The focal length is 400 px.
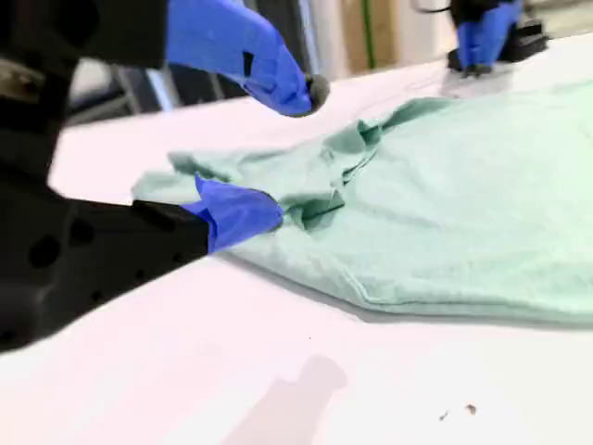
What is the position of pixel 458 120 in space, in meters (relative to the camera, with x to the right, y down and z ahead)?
(0.101, -0.074, 0.289)

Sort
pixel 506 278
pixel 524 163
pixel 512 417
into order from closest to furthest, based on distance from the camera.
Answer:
pixel 512 417 < pixel 506 278 < pixel 524 163

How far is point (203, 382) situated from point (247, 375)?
0.016 metres

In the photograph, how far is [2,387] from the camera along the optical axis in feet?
0.545

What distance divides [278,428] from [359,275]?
63 millimetres

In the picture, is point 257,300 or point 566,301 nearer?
point 566,301

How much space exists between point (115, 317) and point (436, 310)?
149 millimetres

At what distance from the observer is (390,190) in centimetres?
22.3

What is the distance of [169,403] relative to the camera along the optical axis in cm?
13.3

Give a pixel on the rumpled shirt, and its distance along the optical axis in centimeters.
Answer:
[463,213], 18.5 centimeters

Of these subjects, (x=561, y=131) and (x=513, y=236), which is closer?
(x=513, y=236)

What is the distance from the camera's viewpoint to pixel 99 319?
19.6 centimetres

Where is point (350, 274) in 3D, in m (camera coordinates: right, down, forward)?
(0.013, 0.025, 0.151)

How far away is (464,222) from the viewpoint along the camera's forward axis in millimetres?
178

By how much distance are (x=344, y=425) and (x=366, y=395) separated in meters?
0.011

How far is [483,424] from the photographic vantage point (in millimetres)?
98

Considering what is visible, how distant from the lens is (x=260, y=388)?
0.418 feet

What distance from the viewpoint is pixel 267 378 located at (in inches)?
5.14
